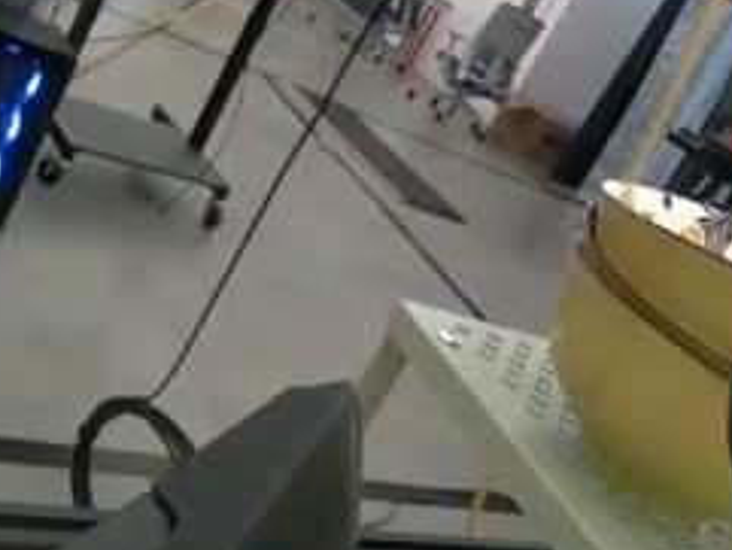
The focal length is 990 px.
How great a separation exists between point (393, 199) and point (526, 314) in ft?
2.836

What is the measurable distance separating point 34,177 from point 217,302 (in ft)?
2.061

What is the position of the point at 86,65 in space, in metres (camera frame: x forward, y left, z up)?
(3.376, 0.937, 0.713)

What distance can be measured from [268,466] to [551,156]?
200.68 inches

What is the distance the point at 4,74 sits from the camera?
86.25 inches

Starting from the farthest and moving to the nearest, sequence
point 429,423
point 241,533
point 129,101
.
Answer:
point 129,101 → point 429,423 → point 241,533

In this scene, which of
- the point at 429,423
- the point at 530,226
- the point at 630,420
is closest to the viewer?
the point at 630,420

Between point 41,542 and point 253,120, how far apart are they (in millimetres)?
3708

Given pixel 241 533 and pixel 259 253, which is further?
pixel 259 253

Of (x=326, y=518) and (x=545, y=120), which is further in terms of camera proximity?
(x=545, y=120)

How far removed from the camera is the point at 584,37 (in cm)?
486.2

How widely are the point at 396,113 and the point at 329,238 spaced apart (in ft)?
6.001

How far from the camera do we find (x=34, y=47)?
2192 millimetres

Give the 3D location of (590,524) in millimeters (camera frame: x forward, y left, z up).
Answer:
(262, -60, -66)

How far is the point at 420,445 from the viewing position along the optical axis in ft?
8.246

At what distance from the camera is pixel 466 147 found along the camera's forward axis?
16.782ft

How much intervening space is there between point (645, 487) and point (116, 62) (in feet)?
11.551

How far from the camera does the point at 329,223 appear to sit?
3.542 m

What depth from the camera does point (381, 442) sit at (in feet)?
8.004

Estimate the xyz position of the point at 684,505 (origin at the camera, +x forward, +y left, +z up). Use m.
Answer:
(0.280, -0.092, -0.066)

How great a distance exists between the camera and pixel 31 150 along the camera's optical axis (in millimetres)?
2302

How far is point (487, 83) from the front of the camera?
4.991 meters

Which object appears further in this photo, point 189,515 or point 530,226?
point 530,226
